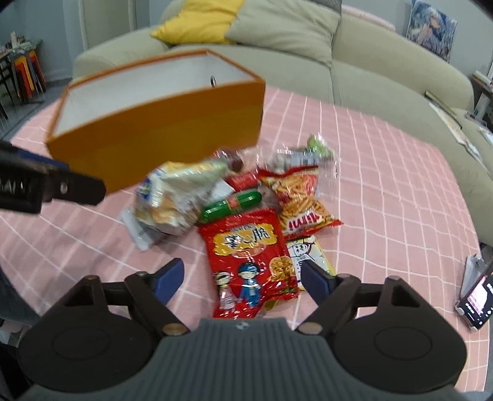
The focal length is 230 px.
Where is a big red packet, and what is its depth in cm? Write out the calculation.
Pixel: (246, 259)
Edge pixels: (211, 272), (289, 257)
Size in pixels = sqrt((289 - 211)**2 + (272 - 257)**2) = 79 px
True size ~ 7.4 cm
Depth = focal length * true size / size in pixels = 230 * 7.4 / 79 = 21.5 cm
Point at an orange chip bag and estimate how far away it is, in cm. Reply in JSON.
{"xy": [295, 197], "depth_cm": 24.5}
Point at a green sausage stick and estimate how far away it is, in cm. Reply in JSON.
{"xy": [231, 205], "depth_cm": 26.8}
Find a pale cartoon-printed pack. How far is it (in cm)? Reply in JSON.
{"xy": [305, 253], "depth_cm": 23.8}
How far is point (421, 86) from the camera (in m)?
0.83
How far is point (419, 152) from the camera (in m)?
0.44
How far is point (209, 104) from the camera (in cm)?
27.0
